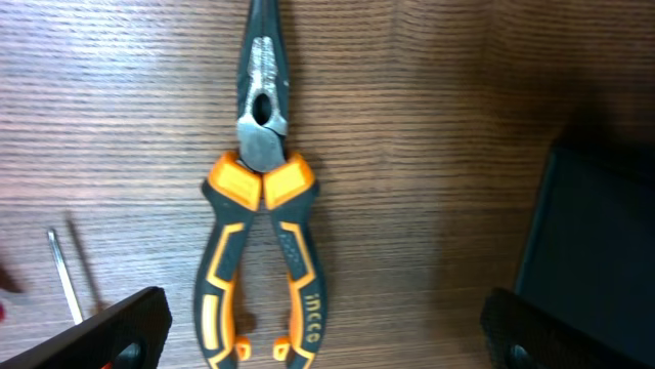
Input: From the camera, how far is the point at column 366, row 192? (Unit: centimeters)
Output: It's about 14.2 centimeters away.
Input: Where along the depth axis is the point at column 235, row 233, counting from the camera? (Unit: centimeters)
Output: I'd estimate 12.2 centimeters.
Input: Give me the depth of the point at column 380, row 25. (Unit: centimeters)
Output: Roughly 11.8 centimeters from the viewpoint.
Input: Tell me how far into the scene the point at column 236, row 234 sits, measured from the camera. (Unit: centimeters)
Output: The camera is 12.2 centimeters from the point at column 236, row 234.
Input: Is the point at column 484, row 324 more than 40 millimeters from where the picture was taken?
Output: Yes
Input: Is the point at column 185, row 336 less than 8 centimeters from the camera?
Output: No
